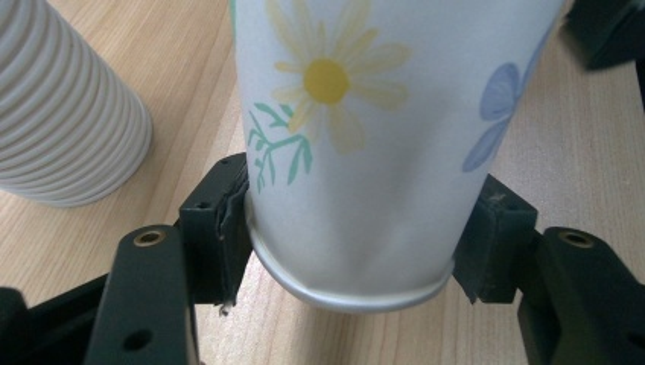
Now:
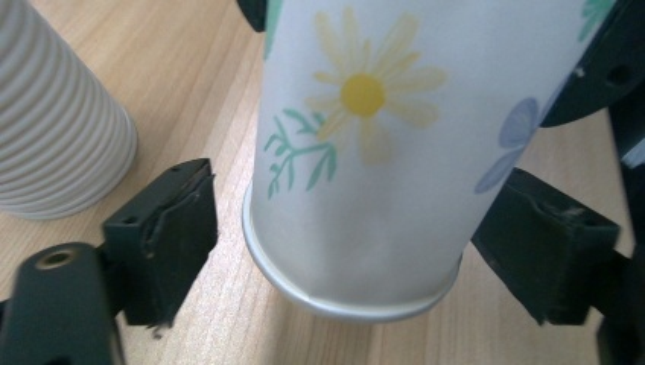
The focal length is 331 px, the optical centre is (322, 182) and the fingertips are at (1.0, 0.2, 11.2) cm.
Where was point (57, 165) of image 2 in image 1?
[78, 152]
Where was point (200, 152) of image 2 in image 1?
[213, 136]
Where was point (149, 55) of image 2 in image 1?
[159, 40]
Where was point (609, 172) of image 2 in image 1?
[639, 139]
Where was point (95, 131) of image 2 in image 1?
[111, 118]
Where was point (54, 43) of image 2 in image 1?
[65, 32]
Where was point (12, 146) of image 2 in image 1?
[36, 135]
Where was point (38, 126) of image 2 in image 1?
[58, 116]
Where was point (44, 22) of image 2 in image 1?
[55, 11]
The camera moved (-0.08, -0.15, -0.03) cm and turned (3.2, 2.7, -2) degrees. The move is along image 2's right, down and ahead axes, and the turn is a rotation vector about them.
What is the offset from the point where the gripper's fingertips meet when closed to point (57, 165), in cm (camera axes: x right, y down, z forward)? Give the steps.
Match in image 1: (78, 152)
Lens distortion: small
Without the rotation = (78, 152) rotated by (-3.2, -2.7, 2) degrees = (55, 161)
Disparity in y = 161 - 165 = -4 px, too small to triangulate
Estimated depth: about 13.3 cm
Right of the camera: about -10.8 cm
Down from the camera: about -0.7 cm
Offset = (right, down, depth) - fingertips = (-10.8, -0.7, 13.3) - (1.0, 0.2, 11.2) = (-11.8, -0.9, 2.1) cm
Between the fingers? no
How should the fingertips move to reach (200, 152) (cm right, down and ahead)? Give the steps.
Match in image 1: (213, 136)
Lens distortion: small
Without the rotation = (213, 136) rotated by (-3.2, -2.7, 2) degrees = (198, 150)
Disparity in x = 198 - 200 = -2 px, too small to triangulate
Estimated depth: about 17.2 cm
Right of the camera = (x - centre x) * depth / focal length = (200 - 322) * 17.2 / 331 = -6.3 cm
Down from the camera = (y - centre y) * depth / focal length = (152 - 182) * 17.2 / 331 = -1.6 cm
Offset = (right, down, depth) - fingertips = (-6.3, -1.6, 17.2) - (1.0, 0.2, 11.2) = (-7.3, -1.8, 6.0) cm
Between the fingers? no
